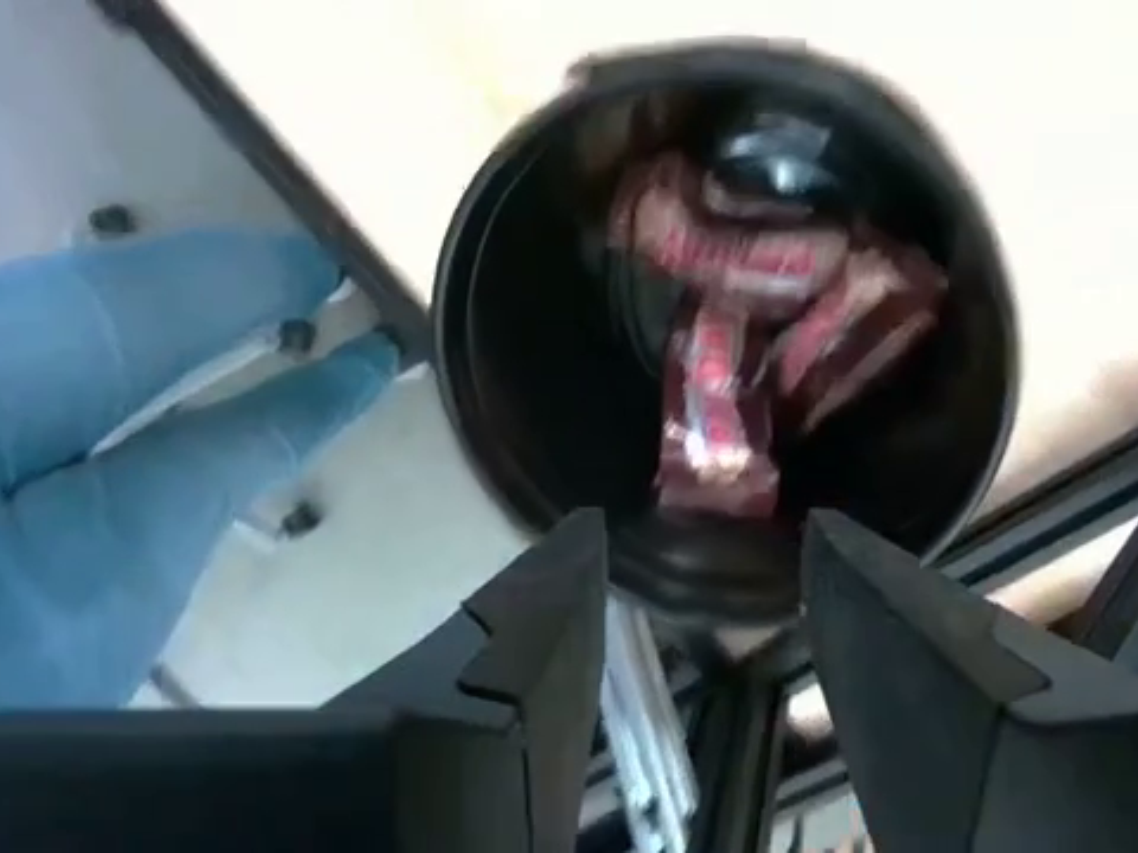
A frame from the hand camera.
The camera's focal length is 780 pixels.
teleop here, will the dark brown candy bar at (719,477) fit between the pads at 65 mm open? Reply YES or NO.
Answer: YES
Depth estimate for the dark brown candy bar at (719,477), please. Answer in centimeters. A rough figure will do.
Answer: 25 cm
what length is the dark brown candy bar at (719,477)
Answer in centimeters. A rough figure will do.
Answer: 7 cm
